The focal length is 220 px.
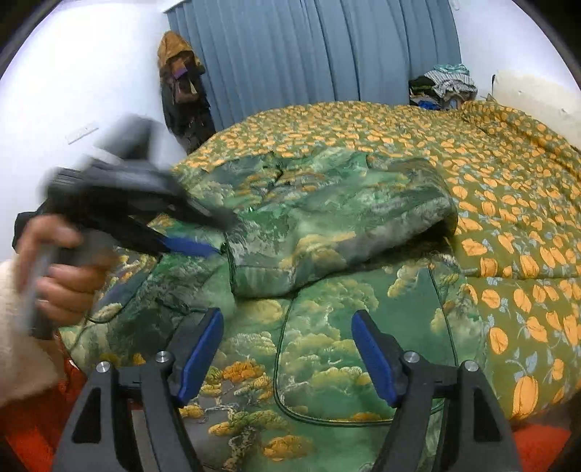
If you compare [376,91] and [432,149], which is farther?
[376,91]

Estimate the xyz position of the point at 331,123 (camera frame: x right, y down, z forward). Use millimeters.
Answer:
(209, -578, 894)

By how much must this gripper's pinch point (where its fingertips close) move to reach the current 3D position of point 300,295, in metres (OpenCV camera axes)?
(0.012, 0.006, 0.074)

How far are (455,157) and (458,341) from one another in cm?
66.6

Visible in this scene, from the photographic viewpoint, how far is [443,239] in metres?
0.225

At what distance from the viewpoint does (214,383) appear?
0.150 meters

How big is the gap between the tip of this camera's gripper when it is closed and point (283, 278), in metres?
0.077

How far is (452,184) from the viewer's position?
14.71 inches

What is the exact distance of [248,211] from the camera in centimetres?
34.8

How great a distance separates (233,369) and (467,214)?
413 mm

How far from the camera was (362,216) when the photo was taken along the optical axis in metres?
0.235

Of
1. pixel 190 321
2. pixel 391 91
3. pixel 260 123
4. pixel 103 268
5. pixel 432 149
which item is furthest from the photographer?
pixel 391 91

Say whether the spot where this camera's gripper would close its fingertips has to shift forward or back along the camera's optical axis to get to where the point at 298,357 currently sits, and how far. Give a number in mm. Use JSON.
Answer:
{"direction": "forward", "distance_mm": 28}

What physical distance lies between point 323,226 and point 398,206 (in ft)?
0.291

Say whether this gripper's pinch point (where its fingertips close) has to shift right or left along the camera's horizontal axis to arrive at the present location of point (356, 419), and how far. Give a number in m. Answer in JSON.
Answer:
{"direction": "right", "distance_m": 0.046}

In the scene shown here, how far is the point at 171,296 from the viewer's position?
22.6cm

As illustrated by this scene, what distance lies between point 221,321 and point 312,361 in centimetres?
8.4

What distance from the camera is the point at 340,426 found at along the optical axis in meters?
0.112

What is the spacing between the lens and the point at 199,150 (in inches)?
35.44

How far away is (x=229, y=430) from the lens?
0.117 meters

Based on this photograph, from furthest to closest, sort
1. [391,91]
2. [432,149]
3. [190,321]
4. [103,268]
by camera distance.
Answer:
[391,91], [432,149], [190,321], [103,268]

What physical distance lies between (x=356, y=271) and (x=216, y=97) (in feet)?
9.350

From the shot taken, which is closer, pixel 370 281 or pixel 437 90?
pixel 370 281

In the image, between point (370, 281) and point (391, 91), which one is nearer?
point (370, 281)

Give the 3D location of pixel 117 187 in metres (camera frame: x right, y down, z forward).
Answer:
(-0.117, -0.043, 0.117)

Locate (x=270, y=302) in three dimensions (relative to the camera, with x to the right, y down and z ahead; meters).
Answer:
(-0.015, 0.049, 0.205)

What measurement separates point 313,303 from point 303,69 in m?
2.500
